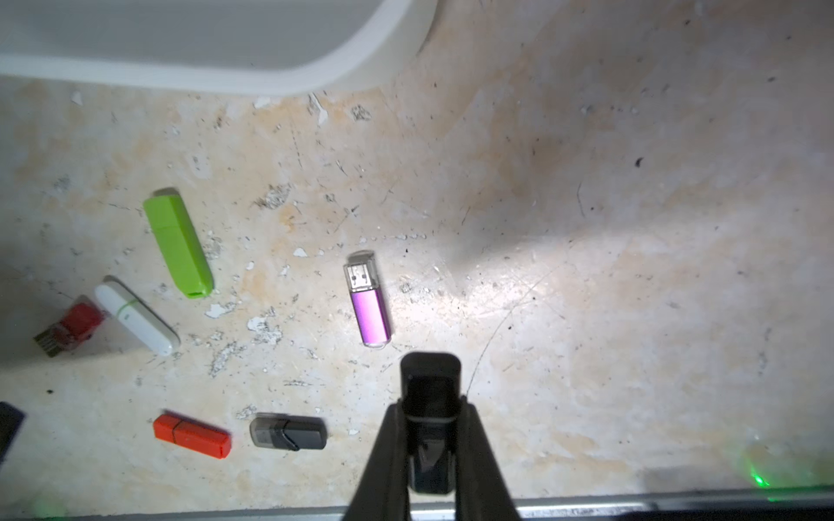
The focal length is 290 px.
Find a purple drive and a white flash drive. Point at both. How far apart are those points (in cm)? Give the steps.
Purple drive: pixel (360, 268), depth ≈ 16.1 cm
White flash drive: pixel (117, 299), depth ≈ 18.8 cm
Gap across the image ≈ 16.4 cm
Depth gap = 18.8 − 16.1 = 2.7 cm
Straight-line distance = √(gap across the image² + depth gap²) = √(16.4² + 2.7²) = 16.6 cm
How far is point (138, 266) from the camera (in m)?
0.188
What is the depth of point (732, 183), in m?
0.131
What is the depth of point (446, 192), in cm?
14.9
